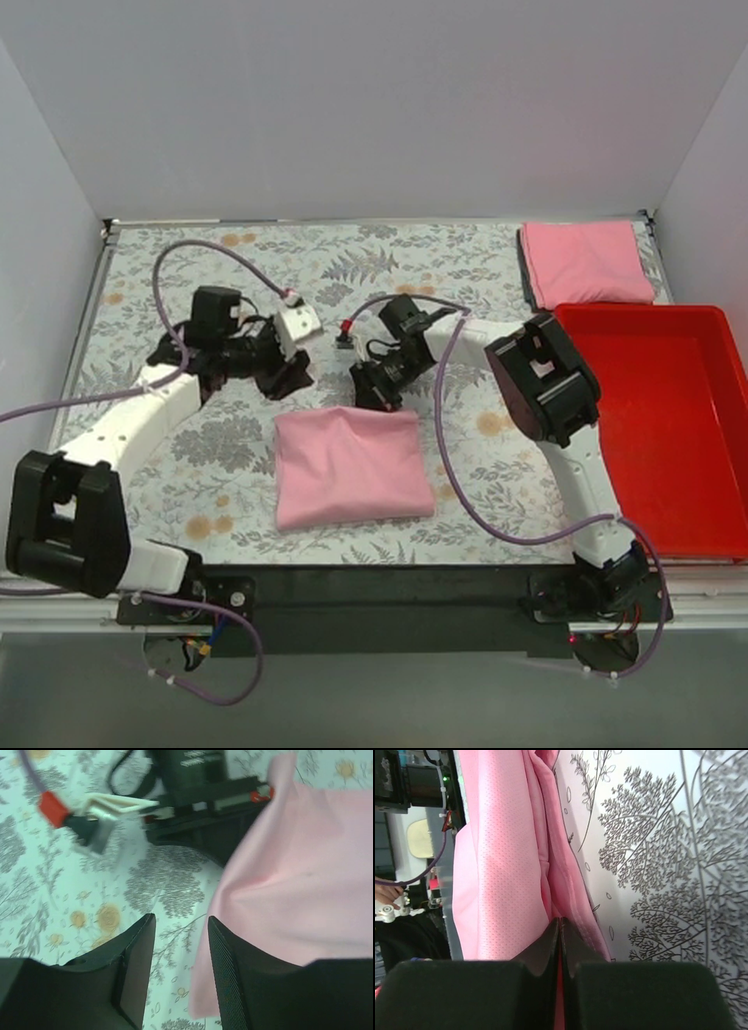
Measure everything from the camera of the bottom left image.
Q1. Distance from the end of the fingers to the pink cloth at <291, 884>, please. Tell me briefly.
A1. roughly 12.8 centimetres

